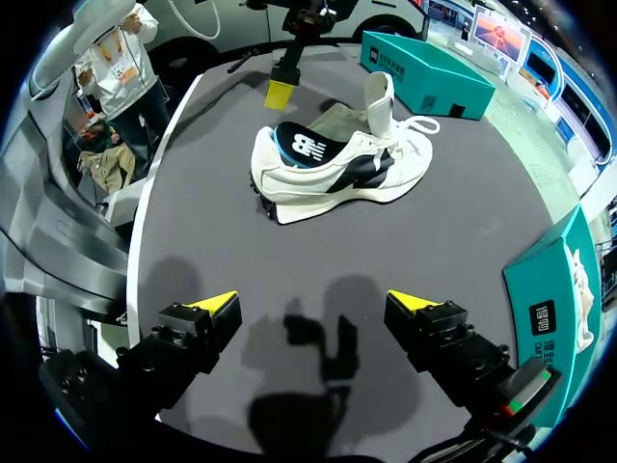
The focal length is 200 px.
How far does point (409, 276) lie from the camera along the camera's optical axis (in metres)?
0.24

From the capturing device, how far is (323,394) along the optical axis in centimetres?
18.0

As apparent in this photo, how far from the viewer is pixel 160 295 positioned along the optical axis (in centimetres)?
23.7

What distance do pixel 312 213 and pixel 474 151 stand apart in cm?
42.4

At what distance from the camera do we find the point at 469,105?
14.71 inches

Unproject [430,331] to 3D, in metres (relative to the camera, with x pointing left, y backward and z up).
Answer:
(-0.047, -0.064, -0.044)

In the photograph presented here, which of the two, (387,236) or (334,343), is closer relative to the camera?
(334,343)

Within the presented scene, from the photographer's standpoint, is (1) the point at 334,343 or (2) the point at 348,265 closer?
(1) the point at 334,343

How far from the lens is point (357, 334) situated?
0.703 feet

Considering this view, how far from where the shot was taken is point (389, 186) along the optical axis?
0.27 m

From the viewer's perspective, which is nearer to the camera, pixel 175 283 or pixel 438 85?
pixel 175 283

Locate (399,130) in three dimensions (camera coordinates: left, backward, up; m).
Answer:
(-0.116, -0.237, 0.122)

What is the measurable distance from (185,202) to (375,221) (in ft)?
1.04

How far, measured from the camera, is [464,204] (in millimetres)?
289

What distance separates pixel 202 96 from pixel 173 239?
505 millimetres

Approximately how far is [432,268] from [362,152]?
18.3 centimetres

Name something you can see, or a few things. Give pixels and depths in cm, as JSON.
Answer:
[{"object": "trainer", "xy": [336, 169], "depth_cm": 22.0}, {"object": "black insole", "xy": [304, 145], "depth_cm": 22.3}]

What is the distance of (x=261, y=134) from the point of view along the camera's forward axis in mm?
199
